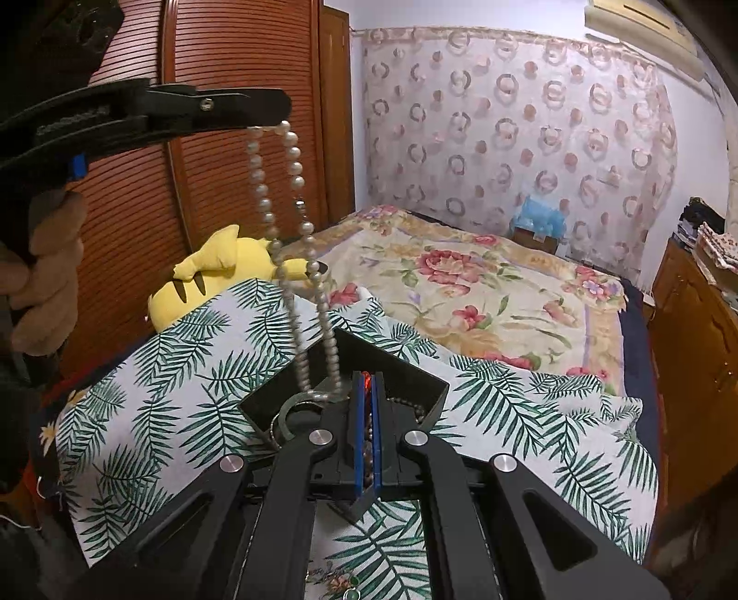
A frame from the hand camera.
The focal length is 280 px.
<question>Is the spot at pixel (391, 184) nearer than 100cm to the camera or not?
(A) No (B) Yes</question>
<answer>A</answer>
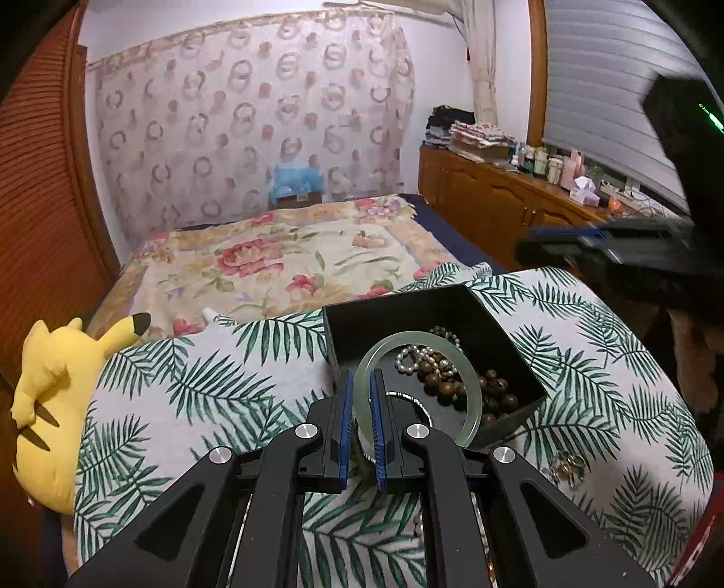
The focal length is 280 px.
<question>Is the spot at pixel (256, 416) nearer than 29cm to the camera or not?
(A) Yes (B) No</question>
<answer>A</answer>
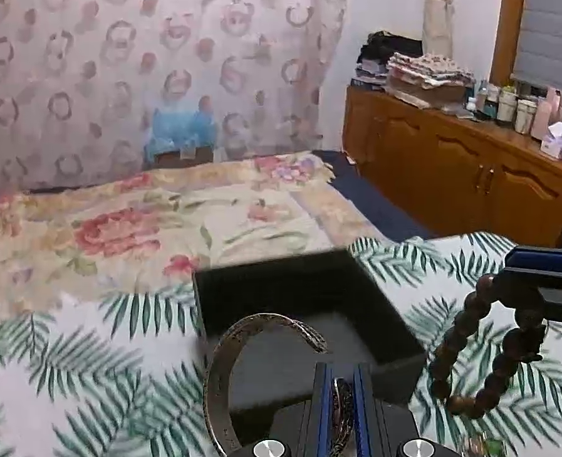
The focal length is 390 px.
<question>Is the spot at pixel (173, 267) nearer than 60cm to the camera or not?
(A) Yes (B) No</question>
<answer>B</answer>
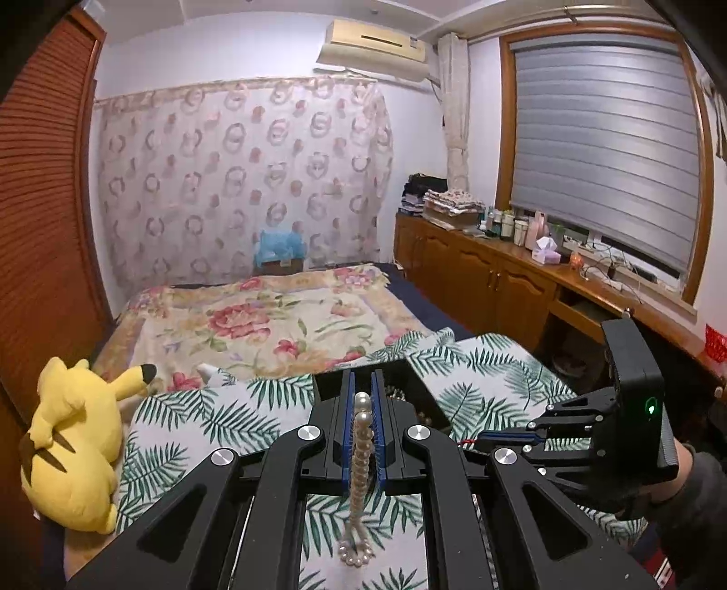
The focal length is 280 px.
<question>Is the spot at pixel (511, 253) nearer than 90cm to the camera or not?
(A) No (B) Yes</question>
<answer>A</answer>
